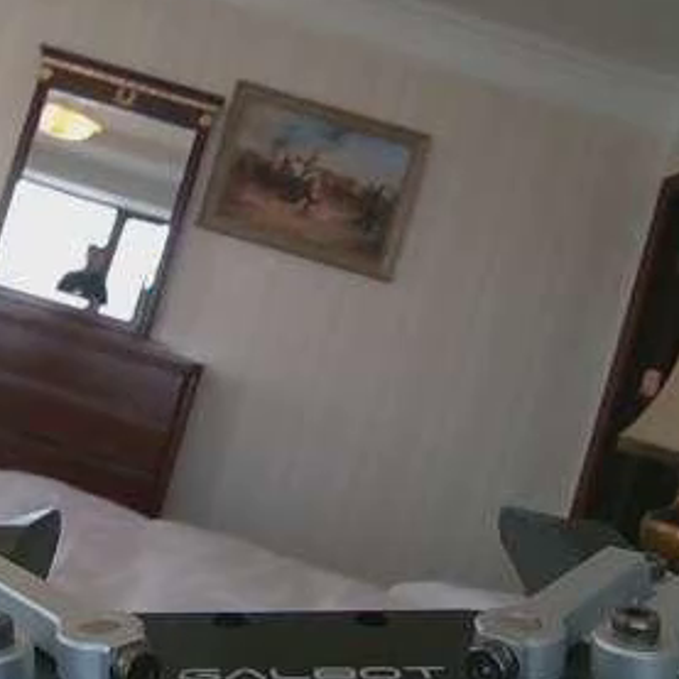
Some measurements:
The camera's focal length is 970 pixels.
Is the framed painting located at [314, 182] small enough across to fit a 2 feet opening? no
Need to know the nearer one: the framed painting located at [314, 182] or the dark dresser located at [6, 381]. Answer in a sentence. The dark dresser sits closer.
